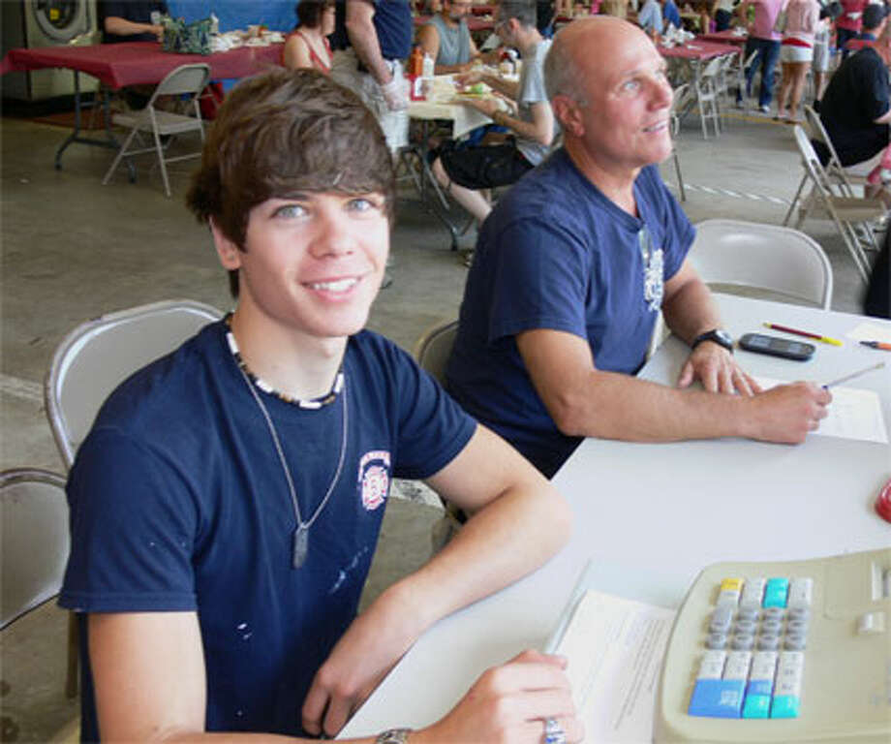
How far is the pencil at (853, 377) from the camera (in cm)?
188.2
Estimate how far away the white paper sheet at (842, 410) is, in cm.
175.7
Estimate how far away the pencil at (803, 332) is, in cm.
213.3
